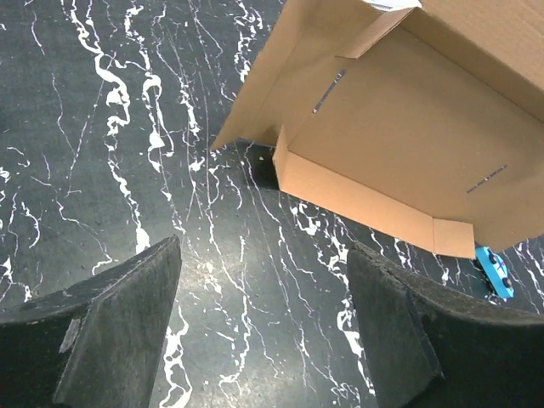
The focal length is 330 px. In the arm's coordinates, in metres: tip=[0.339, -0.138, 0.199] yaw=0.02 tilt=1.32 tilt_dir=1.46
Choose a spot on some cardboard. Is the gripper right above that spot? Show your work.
Cardboard: at (422, 146)
Where the gripper would land: (172, 301)
Gap right in the image ≈ 0.246 m
Gap up in the image ≈ 0.181 m
Image right, in the arm's axes = (cos(yaw), sin(yaw)) = (cos(0.02), sin(0.02)) = (1.000, 0.020)
Image up, in the arm's axes = (-sin(yaw), cos(yaw)) = (-0.020, 1.000)
Move = gap right * image right + gap up * image up = 0.246 * (1.000, 0.020) + 0.181 * (-0.020, 1.000) = (0.242, 0.186) m
Goal = tip + move = (0.339, -0.138) + (0.242, 0.186) = (0.581, 0.048) m
Distance to move = sqrt(0.242^2 + 0.186^2) = 0.305 m
Lined up (within 0.02 m)? 0.305 >= 0.02, so no
